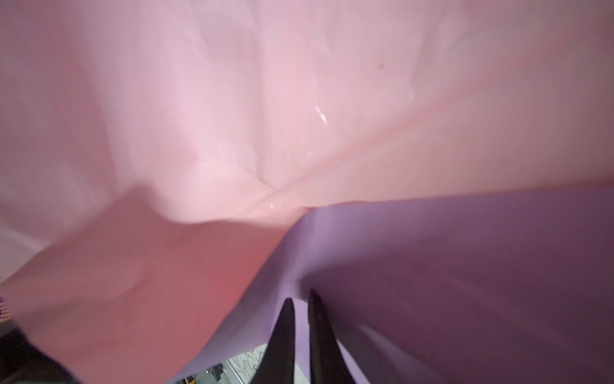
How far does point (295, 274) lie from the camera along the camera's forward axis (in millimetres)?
106

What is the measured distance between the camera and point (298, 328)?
10.7 centimetres

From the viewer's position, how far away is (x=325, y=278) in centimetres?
9.7

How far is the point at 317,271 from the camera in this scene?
0.099 metres

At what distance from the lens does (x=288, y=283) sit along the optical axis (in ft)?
0.354

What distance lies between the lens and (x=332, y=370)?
59mm

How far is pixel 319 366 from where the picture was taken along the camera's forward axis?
6.2cm

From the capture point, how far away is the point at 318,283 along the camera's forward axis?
0.325ft

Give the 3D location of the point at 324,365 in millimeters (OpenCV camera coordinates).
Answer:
(6, 47, 61)

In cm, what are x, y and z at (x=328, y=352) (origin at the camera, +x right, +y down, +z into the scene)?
(0.8, 4.7, 6.5)

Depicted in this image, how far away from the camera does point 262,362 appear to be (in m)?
0.063
